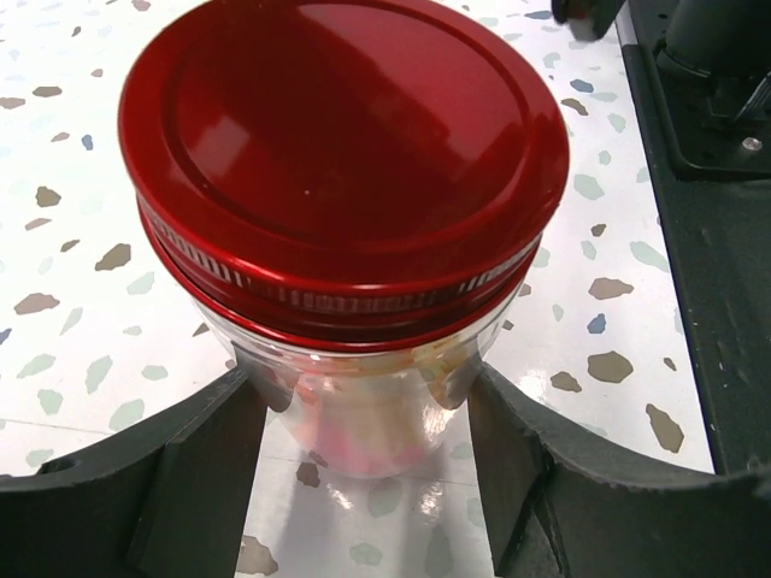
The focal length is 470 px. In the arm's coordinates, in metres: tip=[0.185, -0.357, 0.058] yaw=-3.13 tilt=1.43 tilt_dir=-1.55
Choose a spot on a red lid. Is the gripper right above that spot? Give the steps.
Red lid: pixel (349, 165)
Going straight down, the gripper lands at: (367, 370)
Offset right in the picture ≈ 0.009 m, ignoring height (the point only appears left of the landing spot because of the viewpoint)
Offset up in the picture ≈ -0.014 m, ignoring height (the point only appears above the landing spot because of the viewpoint)
Picture right, in the arm's axes = (cos(yaw), sin(yaw)) = (cos(-3.13), sin(-3.13)) = (-1.000, -0.012)
Picture up, in the arm's axes = (-sin(yaw), cos(yaw)) = (0.012, -1.000)
Move = offset right · picture right + offset up · picture up = 0.009 · (-1.000, -0.012) + (-0.014) · (0.012, -1.000) = (-0.009, 0.014) m
New position = tip + move = (0.185, -0.357) + (-0.009, 0.014) = (0.176, -0.343) m
Length of the move = √((-0.009)² + 0.014²) = 0.017 m
Lined up (within 0.02 m)? 0.017 < 0.02, so yes
